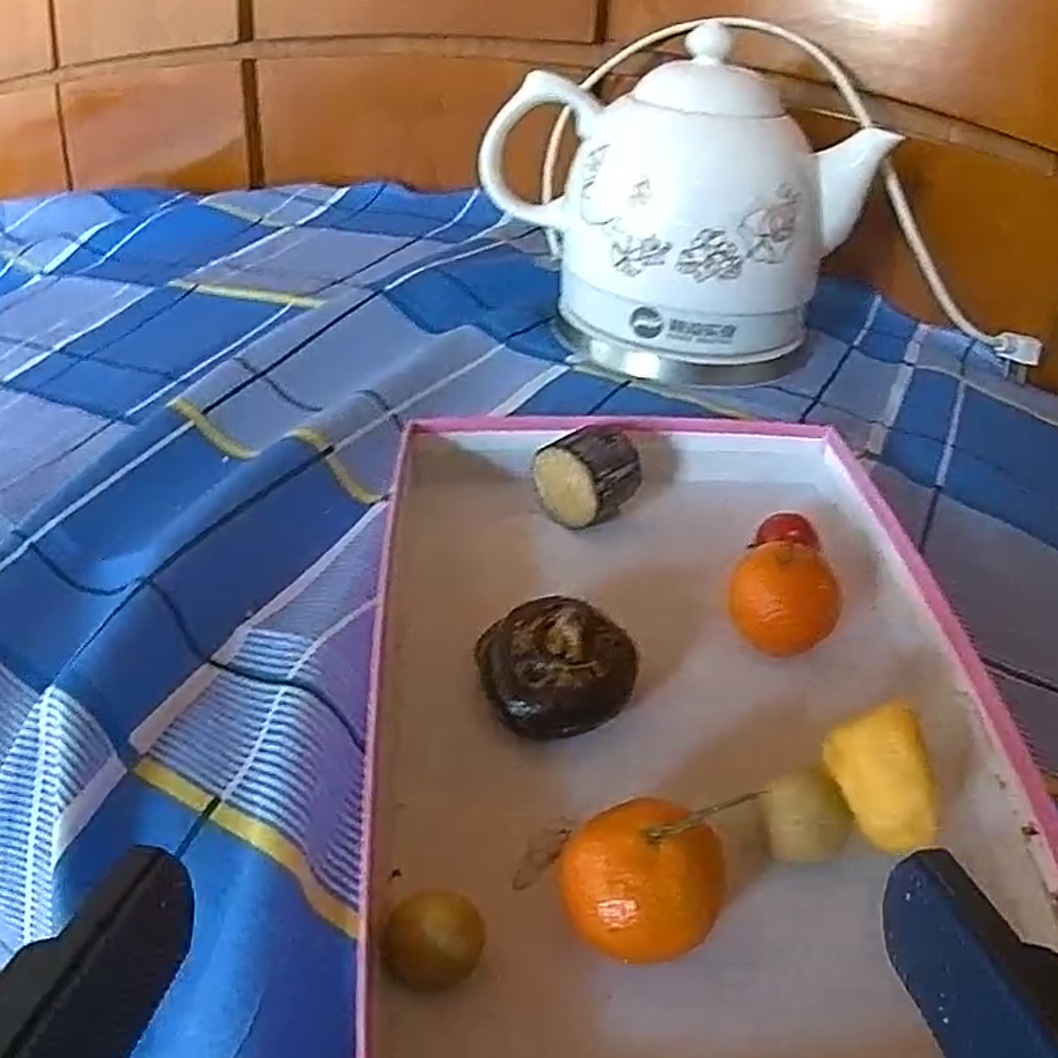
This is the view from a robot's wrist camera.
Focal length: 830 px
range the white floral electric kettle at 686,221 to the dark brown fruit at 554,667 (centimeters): 26.2
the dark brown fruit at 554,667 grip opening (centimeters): 4.8
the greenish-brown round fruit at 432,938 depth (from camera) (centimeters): 18.1
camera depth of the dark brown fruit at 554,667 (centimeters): 24.2
